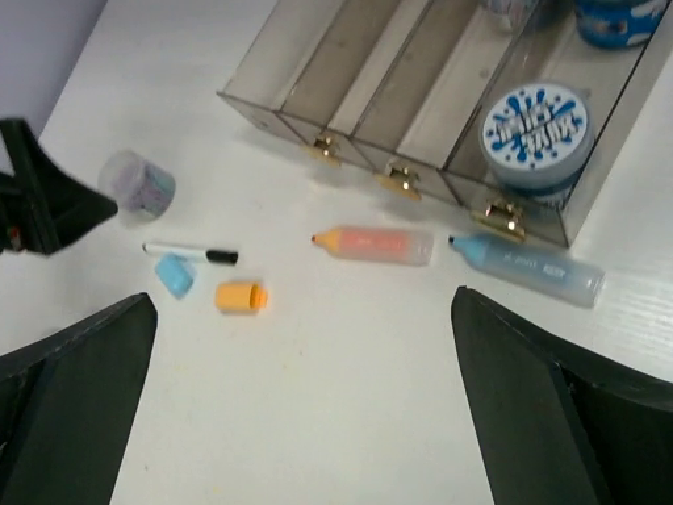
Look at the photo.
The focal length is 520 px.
(1) For the blue marker at pixel 544,271 to end up at the orange cap at pixel 237,297, does it shift right or left?
Solution: Left.
(2) i need to know: does the blue marker at pixel 544,271 go farther from the camera or closer to the camera when it's moved to the blue cap at pixel 174,271?
Solution: Farther.
(3) In this wrist-camera shot, is the blue marker at pixel 544,271 to the right or the left of the blue cap at pixel 174,271?
Solution: Right.
(4) Which horizontal direction in the frame leads the blue marker at pixel 544,271 to the orange marker at pixel 348,243?
Solution: Left.
(5) For grasp planning: is the width of the blue marker at pixel 544,271 more than 40 mm? True or false?
Solution: False.
(6) Is the orange marker at pixel 348,243 narrow enough to grasp if the fingers open to 38 mm? True or false?
Solution: True.
